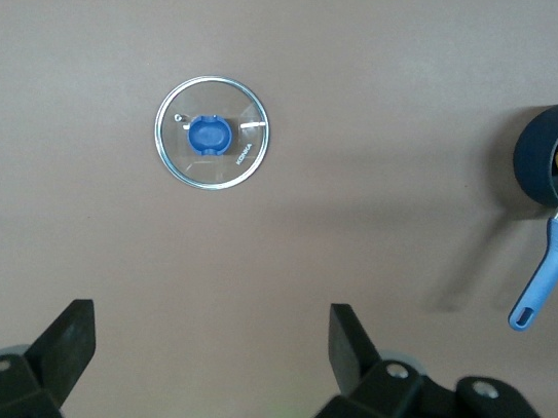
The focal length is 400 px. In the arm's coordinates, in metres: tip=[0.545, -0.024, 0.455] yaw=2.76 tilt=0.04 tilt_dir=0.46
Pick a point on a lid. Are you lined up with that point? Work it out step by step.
Lid: pixel (212, 122)
Going straight down, the gripper lands at: (238, 181)
Gap right in the picture ≈ -0.034 m
Gap up in the picture ≈ 0.091 m
Picture right, in the arm's axes = (cos(yaw), sin(yaw)) = (cos(2.76), sin(2.76)) = (-0.928, 0.372)
Picture up, in the arm's axes = (-sin(yaw), cos(yaw)) = (-0.372, -0.928)
Move = gap right × picture right + gap up × picture up = -0.034 × (-0.928, 0.372) + 0.091 × (-0.372, -0.928) = (-0.002, -0.097) m
Goal = tip + move = (0.545, -0.024) + (-0.002, -0.097) = (0.543, -0.121) m
Length of the move = √((-0.002)² + (-0.097)²) = 0.097 m
Lined up (within 0.02 m)? 0.097 ≥ 0.02, so no
